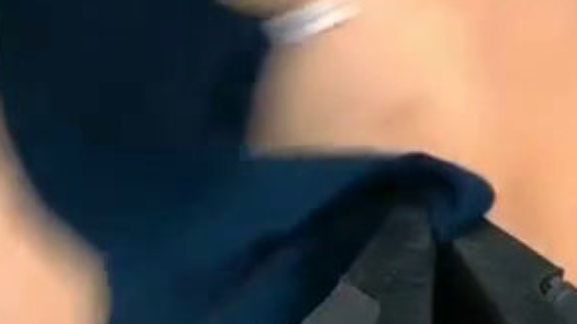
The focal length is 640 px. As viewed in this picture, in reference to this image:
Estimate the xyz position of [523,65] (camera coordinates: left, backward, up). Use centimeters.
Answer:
(-21.2, -55.0, 8.7)

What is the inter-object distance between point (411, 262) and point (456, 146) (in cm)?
43.9

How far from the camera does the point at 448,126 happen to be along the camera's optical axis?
1.683 ft

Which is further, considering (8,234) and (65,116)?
(8,234)

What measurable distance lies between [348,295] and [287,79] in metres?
0.489

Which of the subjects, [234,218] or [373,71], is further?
[373,71]

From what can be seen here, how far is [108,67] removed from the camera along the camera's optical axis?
0.570ft

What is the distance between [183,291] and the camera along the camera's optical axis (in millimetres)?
158

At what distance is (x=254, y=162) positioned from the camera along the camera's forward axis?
16.9 centimetres

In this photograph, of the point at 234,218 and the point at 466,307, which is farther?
the point at 234,218

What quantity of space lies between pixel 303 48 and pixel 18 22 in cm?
41.6

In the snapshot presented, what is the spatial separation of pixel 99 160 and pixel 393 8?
477 mm

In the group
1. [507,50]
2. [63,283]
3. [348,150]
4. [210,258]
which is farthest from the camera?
[507,50]

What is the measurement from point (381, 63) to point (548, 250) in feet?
0.714

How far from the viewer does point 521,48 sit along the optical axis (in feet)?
1.850

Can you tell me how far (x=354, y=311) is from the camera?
0.220 feet

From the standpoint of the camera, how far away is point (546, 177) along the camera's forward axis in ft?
1.565

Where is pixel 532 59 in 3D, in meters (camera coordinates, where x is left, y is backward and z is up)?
(-0.223, -0.555, 0.093)

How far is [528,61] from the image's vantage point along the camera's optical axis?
55.3 cm

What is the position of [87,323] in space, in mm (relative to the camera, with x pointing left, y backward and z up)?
(126, -430, -102)

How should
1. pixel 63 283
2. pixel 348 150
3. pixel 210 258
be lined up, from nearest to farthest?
pixel 210 258, pixel 63 283, pixel 348 150

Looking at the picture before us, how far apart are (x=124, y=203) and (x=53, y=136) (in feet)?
0.082

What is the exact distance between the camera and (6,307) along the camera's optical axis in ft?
1.445
